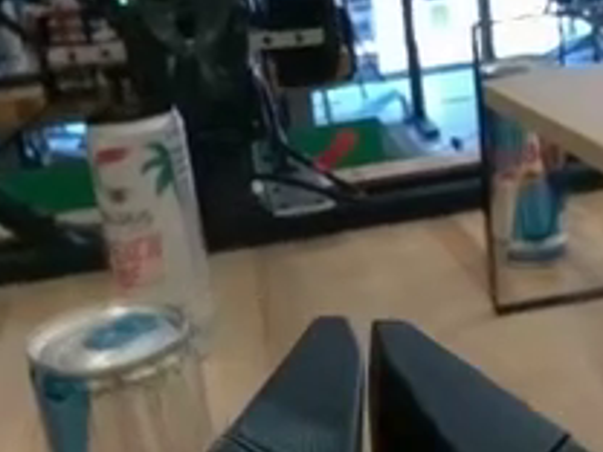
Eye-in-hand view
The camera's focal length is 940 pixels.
For this image, is the surface at (311, 241) less than 20 inches away from the camera?
=> Nope.
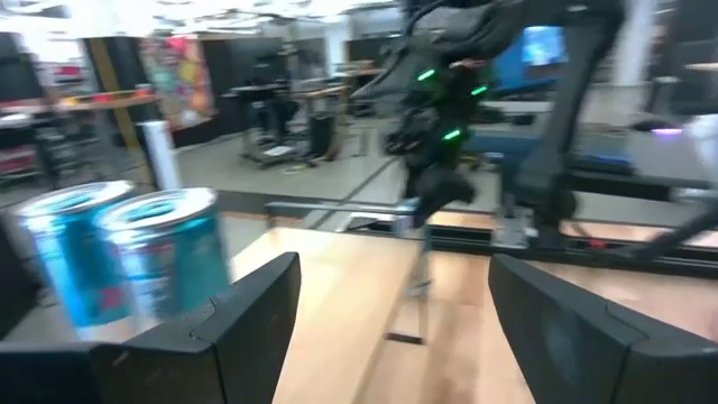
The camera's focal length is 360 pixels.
For this image, is the surface at (582, 259) less than 10 inches away from the camera?
=> Nope.
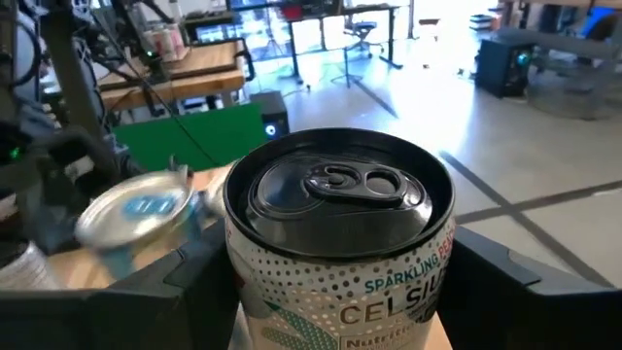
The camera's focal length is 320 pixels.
For this image, is the surface at (448, 162) less than 40 inches away from the camera?
=> Nope.
